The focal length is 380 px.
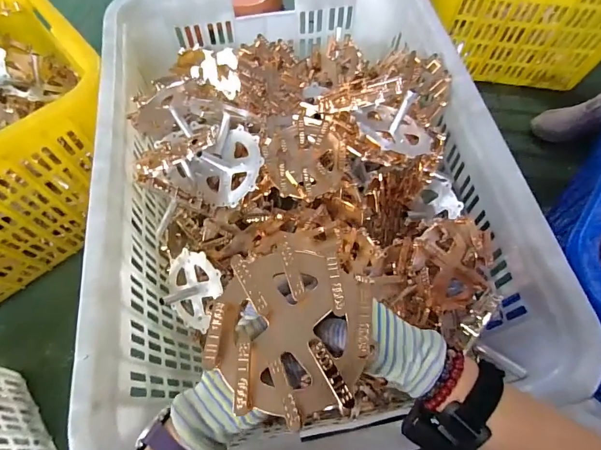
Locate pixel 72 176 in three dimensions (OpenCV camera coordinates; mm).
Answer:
(-447, -95, 739)

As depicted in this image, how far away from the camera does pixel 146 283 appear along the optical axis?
23.22 inches

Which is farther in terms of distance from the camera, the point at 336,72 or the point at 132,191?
the point at 336,72

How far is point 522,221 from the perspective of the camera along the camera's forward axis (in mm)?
503

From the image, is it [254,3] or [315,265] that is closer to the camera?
[315,265]

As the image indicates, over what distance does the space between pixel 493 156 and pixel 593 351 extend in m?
0.279

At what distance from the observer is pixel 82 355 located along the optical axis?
0.415m

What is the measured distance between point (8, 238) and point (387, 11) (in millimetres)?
894

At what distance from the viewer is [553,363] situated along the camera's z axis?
0.446 metres

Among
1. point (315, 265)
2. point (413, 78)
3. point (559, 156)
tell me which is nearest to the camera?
point (315, 265)

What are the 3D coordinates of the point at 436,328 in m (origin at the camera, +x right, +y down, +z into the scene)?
(0.200, 0.151, 0.551)

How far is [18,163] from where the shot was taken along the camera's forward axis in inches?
25.16

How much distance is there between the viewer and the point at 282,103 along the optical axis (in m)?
0.676

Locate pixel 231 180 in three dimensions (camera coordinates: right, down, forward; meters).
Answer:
(-0.111, -0.072, 0.605)

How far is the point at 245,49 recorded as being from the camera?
0.647m

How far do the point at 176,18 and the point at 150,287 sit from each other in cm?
55.3

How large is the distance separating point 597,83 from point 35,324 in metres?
1.628

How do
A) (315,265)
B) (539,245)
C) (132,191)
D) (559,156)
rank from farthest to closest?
(559,156) → (132,191) → (539,245) → (315,265)

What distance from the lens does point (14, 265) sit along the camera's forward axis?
82.2 cm

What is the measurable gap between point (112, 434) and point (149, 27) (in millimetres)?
750

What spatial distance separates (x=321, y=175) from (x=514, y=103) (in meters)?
0.951

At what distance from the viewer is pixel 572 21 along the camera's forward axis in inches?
35.47

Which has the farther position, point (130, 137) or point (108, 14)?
point (108, 14)
